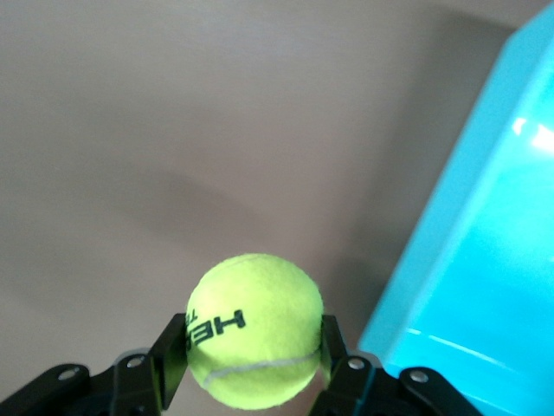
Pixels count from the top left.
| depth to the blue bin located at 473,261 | 28.8 cm |
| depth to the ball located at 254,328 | 12.6 cm |
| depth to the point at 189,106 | 29.3 cm |
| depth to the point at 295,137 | 28.4 cm |
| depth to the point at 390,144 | 27.2 cm |
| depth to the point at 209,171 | 30.5 cm |
